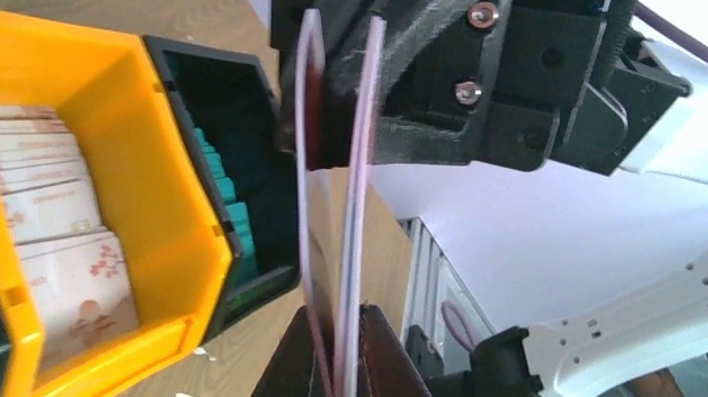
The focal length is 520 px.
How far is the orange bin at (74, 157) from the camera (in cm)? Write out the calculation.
True size ~ 18.1 cm
Endpoints: (51, 22), (115, 395)
Size in the image = sqrt((115 - 51)**2 + (395 - 22)**2) = 378 px
Distance from the camera = focal length * true size / size in the image = 520 * 18.1 / 378 = 24.9 cm
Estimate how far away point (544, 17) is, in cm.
14.7
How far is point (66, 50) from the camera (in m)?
0.262
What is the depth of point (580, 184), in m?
0.710
